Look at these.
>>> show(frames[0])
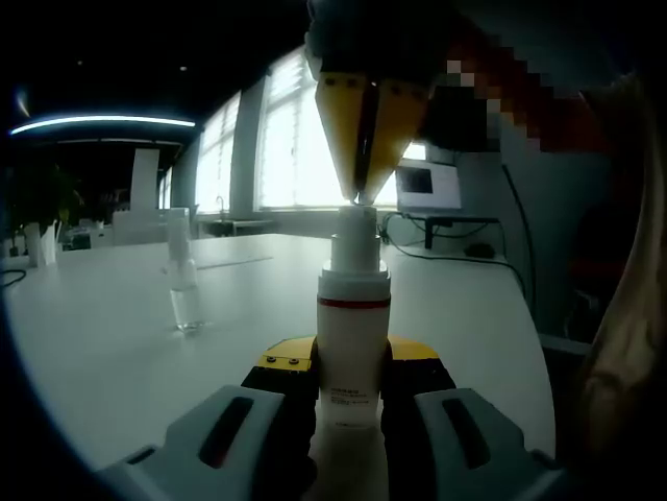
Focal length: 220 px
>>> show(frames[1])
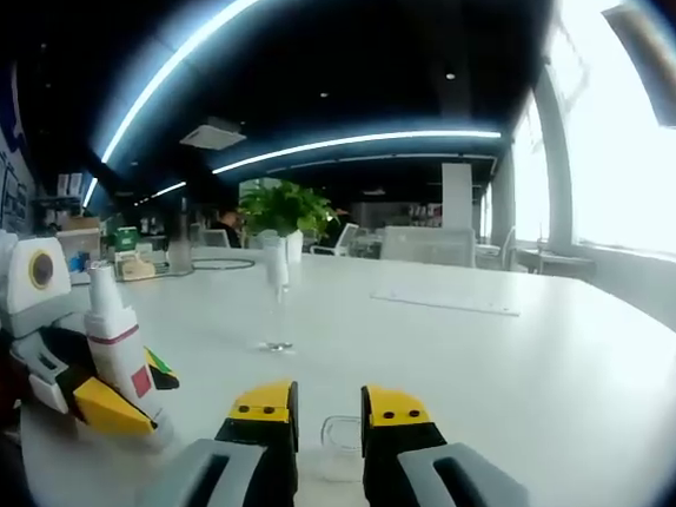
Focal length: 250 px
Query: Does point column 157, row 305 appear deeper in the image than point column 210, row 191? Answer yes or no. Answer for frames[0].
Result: no
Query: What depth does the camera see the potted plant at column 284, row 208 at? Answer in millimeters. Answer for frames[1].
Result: ~852 mm
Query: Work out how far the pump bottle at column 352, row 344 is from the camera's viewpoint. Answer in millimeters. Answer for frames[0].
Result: ~84 mm
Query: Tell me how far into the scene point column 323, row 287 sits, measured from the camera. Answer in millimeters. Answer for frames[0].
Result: ~84 mm
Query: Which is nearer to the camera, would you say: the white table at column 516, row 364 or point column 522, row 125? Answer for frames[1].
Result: the white table at column 516, row 364
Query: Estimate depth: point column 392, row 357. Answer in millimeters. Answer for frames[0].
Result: ~85 mm
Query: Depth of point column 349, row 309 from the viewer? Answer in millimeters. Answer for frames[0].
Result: ~81 mm
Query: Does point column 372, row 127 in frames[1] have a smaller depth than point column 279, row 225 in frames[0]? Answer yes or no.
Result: no
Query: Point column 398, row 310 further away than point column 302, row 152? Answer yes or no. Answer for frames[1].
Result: no
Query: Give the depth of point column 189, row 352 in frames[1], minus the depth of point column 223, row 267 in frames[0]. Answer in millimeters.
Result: -249 mm
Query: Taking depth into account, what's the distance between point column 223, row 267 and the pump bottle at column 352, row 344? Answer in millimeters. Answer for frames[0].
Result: ~485 mm
